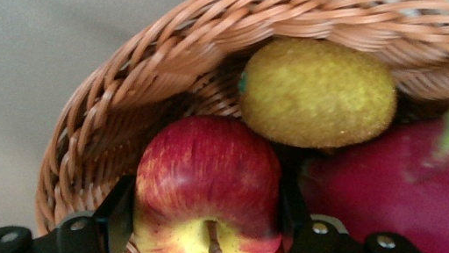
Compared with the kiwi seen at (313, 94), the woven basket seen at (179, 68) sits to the left in the photo.
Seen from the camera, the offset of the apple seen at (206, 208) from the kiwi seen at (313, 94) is 40 mm to the left, 43 mm down and 1 mm forward.
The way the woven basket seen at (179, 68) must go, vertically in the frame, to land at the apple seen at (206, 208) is down.
